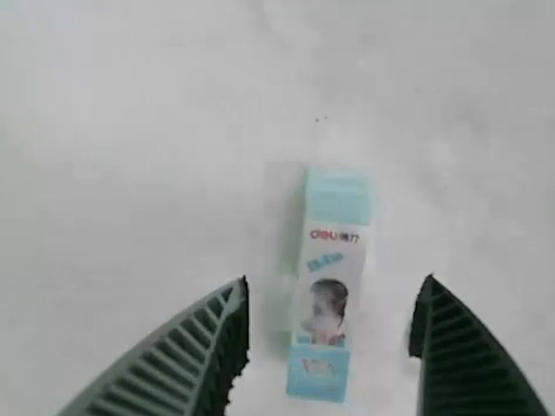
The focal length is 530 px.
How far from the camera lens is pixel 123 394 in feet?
0.321

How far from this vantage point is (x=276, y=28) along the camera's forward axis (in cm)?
12.4

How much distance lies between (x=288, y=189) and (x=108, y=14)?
0.061 m

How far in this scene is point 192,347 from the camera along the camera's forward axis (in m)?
0.109

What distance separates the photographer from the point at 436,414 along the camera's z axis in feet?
0.291

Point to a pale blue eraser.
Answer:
(325, 270)

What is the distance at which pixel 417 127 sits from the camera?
13.4 cm

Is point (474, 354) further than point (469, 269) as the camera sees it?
No

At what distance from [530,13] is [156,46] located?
0.087 meters

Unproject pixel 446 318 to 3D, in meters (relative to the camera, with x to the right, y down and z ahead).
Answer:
(0.034, 0.023, 0.111)

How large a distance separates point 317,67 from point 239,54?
1.9cm

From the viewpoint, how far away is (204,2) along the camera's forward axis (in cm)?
12.2

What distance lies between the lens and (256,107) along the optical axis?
13.2 centimetres

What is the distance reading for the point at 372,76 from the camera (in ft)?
0.420

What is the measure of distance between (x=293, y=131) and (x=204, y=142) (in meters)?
0.023

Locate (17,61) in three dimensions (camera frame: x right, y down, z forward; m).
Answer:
(-0.064, -0.036, 0.130)
